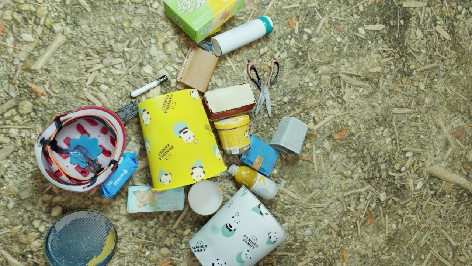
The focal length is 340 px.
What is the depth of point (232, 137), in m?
1.07
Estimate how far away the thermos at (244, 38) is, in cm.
114.7
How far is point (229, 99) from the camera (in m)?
1.08
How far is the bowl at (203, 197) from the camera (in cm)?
111.6
